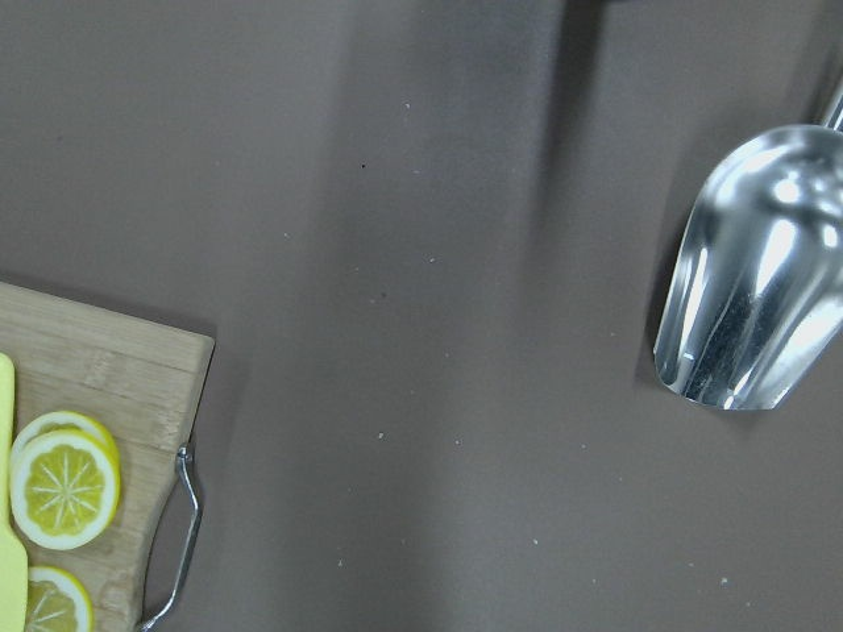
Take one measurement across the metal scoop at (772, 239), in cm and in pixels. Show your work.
Real size ≈ 14.9 cm
Edges: (728, 409), (803, 125)
Apparent size = sqrt((803 - 728)^2 + (409 - 125)^2) = 294 px
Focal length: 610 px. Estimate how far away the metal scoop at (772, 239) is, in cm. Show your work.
Depth = focal length * real size / apparent size = 610 * 14.9 / 294 = 30.9 cm
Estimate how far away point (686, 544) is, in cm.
33.5
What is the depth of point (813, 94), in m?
0.35
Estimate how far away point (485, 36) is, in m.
0.36
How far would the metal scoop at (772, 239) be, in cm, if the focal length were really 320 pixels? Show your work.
Depth = focal length * real size / apparent size = 320 * 14.9 / 294 = 16.2 cm
